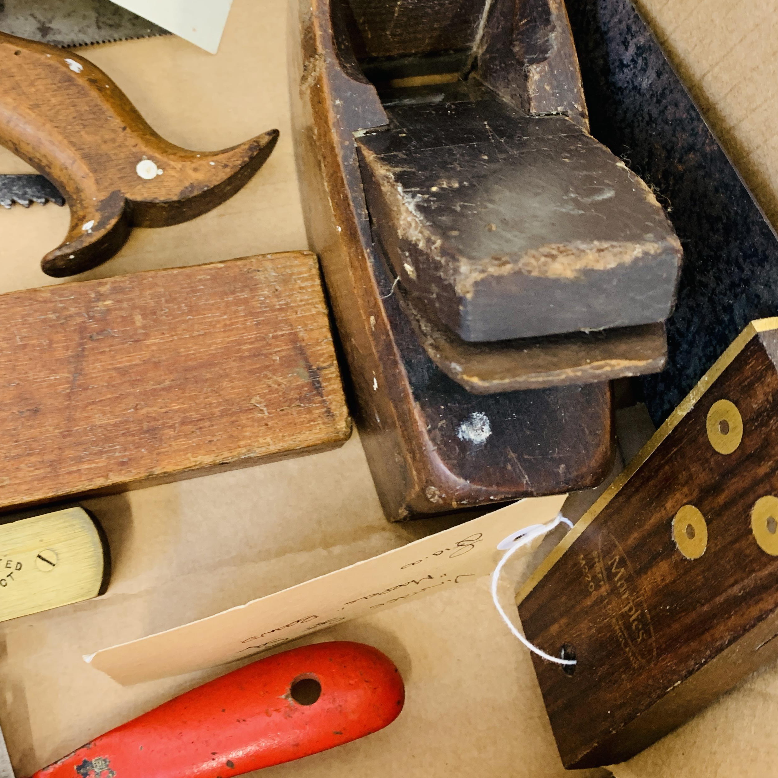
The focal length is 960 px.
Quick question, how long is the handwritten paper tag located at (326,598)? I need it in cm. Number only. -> 11.8
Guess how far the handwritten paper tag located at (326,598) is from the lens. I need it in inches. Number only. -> 9.2
